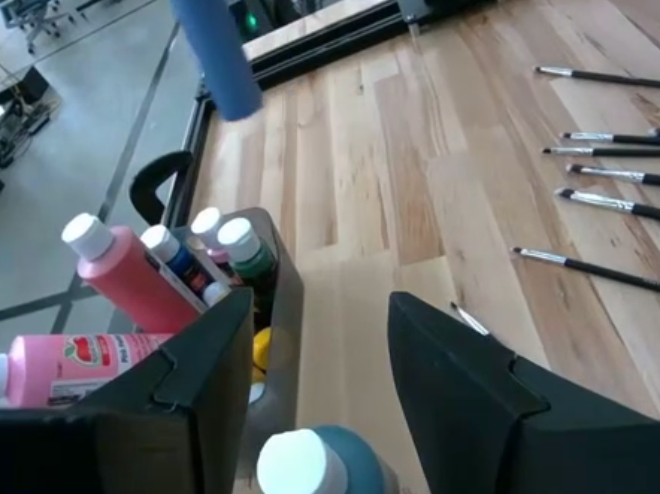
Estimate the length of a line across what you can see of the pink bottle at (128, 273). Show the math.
Physical size: about 4.2 cm
Edges: (106, 296), (149, 253)
Apparent size = sqrt((149 - 106)^2 + (296 - 253)^2) = 61 px
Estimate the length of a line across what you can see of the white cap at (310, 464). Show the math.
Physical size: about 3.1 cm
Edges: (257, 464), (344, 464)
Apparent size = 344 - 257 = 87 px
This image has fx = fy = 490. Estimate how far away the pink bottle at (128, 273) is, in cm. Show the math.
Distance from the camera = focal length * physical size / apparent size = 490 * 4.2 / 61 = 33.7 cm
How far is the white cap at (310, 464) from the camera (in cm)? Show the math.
Distance from the camera = focal length * physical size / apparent size = 490 * 3.1 / 87 = 17.5 cm
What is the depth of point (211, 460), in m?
0.069
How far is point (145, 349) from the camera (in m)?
0.342
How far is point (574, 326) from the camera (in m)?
0.312
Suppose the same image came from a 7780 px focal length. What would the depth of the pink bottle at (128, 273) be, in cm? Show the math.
Distance from the camera = focal length * physical size / apparent size = 7780 * 4.2 / 61 = 535.7 cm
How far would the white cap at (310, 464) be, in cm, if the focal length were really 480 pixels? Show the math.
Distance from the camera = focal length * physical size / apparent size = 480 * 3.1 / 87 = 17.1 cm
